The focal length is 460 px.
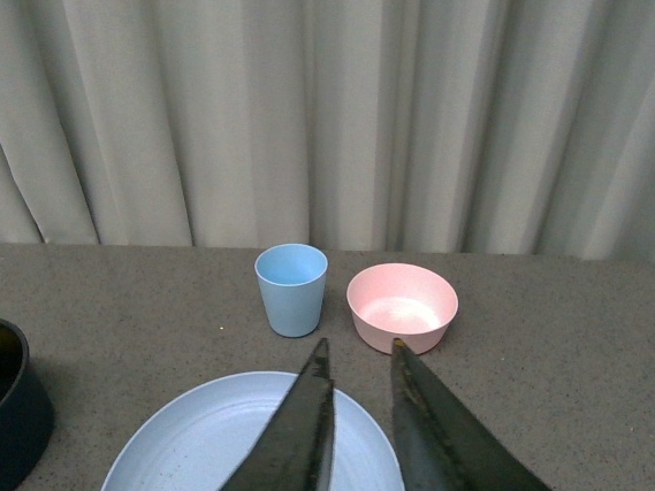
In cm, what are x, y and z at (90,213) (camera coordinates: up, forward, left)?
(4.8, 66.1, 34.9)

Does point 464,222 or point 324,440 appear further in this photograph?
point 464,222

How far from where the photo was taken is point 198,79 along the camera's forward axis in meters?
0.54

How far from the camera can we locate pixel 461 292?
22.98 inches

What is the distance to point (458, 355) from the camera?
19.19 inches

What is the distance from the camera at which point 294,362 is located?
478 millimetres

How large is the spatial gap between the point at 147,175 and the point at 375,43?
0.33 meters

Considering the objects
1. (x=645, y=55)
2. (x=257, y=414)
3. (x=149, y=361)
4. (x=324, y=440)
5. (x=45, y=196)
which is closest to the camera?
(x=324, y=440)

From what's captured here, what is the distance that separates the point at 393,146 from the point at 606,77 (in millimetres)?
262

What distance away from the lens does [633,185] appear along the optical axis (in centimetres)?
59.0

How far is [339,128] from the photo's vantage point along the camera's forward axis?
582 mm

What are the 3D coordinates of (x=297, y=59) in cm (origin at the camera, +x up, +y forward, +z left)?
(21.6, 52.9, 3.5)

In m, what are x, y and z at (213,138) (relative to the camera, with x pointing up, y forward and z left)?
(0.137, 0.581, 0.146)

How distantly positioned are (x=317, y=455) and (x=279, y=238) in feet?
1.95

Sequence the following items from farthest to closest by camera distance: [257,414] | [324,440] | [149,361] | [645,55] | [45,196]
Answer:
1. [45,196]
2. [645,55]
3. [149,361]
4. [257,414]
5. [324,440]

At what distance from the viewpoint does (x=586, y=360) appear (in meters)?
0.48

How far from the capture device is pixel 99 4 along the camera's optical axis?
477 mm

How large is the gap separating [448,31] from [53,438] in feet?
1.91

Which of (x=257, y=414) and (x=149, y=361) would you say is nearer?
(x=257, y=414)

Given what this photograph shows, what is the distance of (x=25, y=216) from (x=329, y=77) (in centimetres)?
48.4

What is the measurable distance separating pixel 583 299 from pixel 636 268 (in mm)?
124

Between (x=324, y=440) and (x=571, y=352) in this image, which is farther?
(x=571, y=352)

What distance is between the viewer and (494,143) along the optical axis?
61.0cm
